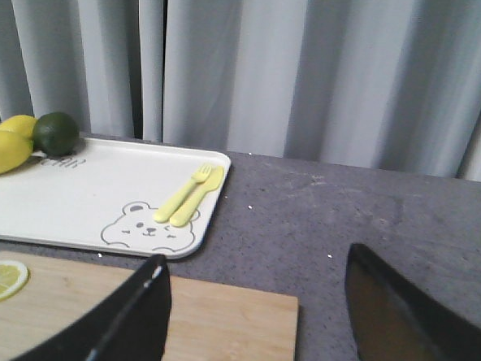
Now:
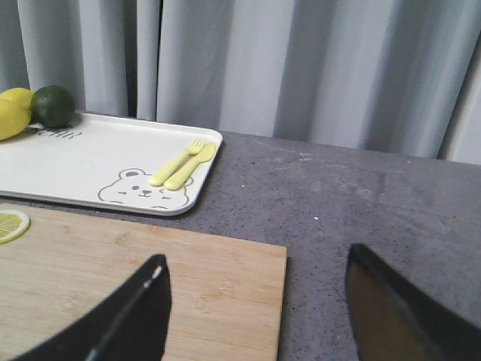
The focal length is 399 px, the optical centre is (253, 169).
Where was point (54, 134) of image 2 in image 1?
[57, 163]
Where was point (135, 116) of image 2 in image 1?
[141, 137]
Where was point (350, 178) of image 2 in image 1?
[365, 205]
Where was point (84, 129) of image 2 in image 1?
[88, 156]
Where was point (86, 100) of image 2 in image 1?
[91, 121]
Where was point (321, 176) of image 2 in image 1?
[334, 204]
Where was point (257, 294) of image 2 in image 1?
[267, 359]
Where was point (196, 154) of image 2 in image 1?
[203, 181]
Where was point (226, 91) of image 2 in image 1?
[233, 109]
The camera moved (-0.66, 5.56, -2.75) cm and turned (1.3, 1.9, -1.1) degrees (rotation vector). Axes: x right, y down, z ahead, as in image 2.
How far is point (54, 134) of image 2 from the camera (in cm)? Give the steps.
Same point in image 1: (57, 163)
Lens distortion: small
Corrected for the turn = (57, 163) rotated by (-1.3, -1.9, 1.1) degrees = (40, 168)
Parallax in y = 168 - 134 = 34 px
Pixels from centre = 168 - 169 = -1 px
Depth = (focal length * move down - pixels from centre * move ahead) / parallax = (399 * 5.56 - (-1) * (-2.75)) / 34 = (2218.44 - 2.75) / 34 = 2215.69 / 34 = 65.2 cm
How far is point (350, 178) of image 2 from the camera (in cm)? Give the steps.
Same point in image 1: (365, 205)
Lens distortion: small
Corrected for the turn = (365, 205) rotated by (-1.3, -1.9, 1.1) degrees = (350, 216)
Parallax in y = 216 - 178 = 38 px
Pixels from centre = 216 - 169 = 47 px
Depth = (focal length * move down - pixels from centre * move ahead) / parallax = (399 * 5.56 - 47 * (-2.75)) / 38 = (2218.44 - (-129.25)) / 38 = 2347.69 / 38 = 61.8 cm
